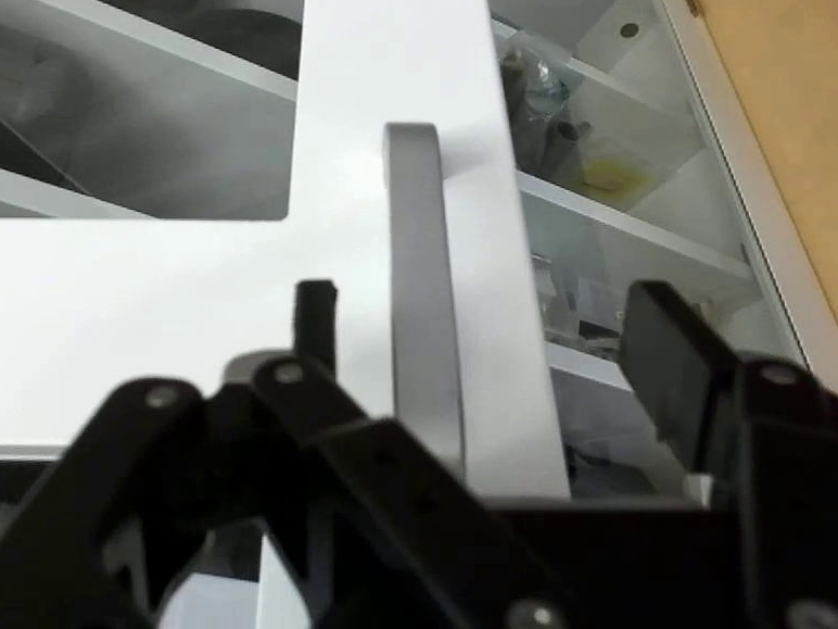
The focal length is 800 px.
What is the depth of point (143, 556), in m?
0.100
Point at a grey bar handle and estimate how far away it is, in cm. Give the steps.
Position in the image: (424, 309)
Endpoints: (391, 301), (452, 298)
Size in pixels = sqrt((452 - 391)**2 + (301 - 298)**2) = 61 px
Real size ~ 1.3 cm
Distance from the camera = focal length * real size / size in pixels = 800 * 1.3 / 61 = 17.0 cm
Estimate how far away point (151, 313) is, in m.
0.189
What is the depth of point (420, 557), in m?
0.078
